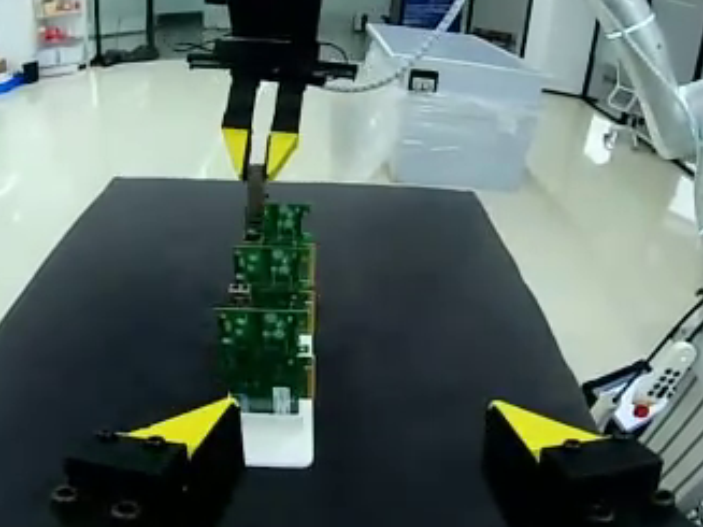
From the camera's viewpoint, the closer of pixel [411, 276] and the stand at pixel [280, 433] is the stand at pixel [280, 433].
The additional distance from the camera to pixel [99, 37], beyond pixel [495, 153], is 2.231 m.
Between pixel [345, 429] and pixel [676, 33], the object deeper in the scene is pixel [676, 33].
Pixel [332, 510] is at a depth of 0.330 m.
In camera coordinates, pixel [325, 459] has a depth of 0.372 m.
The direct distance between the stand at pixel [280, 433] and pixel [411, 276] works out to 0.302 m.
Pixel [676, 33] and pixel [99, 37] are 6.940 m apart.
